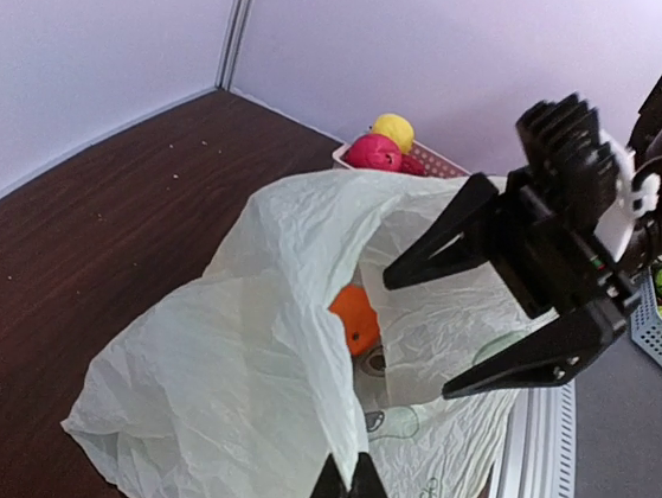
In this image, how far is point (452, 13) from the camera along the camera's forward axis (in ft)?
2.038

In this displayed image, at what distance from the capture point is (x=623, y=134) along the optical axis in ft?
1.996

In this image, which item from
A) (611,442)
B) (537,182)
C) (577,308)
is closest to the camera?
(577,308)

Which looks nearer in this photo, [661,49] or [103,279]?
[103,279]

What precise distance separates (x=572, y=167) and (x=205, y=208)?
483 mm

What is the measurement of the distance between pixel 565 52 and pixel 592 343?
66.9 centimetres

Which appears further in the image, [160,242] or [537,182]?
[160,242]

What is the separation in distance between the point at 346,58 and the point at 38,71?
56.4cm

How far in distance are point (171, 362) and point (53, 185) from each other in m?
0.411

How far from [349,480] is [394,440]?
18.9cm

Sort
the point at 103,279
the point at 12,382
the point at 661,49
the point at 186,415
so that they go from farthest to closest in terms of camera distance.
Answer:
the point at 661,49, the point at 103,279, the point at 12,382, the point at 186,415

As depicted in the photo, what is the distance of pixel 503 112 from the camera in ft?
2.256

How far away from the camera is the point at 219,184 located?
0.571 meters

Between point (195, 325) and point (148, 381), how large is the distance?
0.053m

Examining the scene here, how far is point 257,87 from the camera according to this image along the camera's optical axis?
2.812 ft

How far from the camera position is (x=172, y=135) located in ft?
2.069

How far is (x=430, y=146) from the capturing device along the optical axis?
785mm

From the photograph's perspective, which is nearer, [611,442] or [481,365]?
[481,365]

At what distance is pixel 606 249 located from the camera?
6.21 inches

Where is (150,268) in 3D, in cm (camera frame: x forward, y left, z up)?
(42.5, 20.6, -2.1)

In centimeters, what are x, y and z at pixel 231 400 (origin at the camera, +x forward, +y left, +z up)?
(20.0, 5.4, -8.1)

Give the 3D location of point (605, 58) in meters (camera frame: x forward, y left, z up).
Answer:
(0.550, -0.494, 0.352)

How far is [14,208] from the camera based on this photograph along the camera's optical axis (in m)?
0.414
